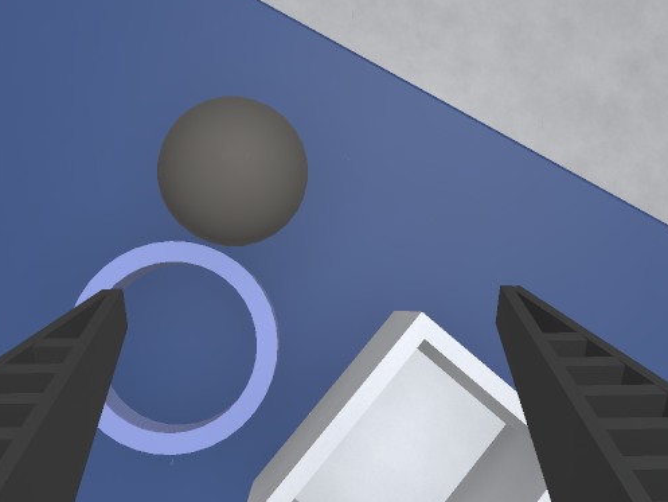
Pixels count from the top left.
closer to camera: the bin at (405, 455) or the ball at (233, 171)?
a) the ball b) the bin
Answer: a
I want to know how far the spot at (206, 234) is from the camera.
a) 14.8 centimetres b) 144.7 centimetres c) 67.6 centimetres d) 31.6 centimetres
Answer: d
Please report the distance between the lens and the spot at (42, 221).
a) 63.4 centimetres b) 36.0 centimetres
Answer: b
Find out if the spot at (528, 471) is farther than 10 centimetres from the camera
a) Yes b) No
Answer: a
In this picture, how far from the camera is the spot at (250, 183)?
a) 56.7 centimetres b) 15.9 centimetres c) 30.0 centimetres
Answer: c
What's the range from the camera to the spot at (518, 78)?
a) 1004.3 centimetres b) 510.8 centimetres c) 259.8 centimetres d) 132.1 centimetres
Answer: d
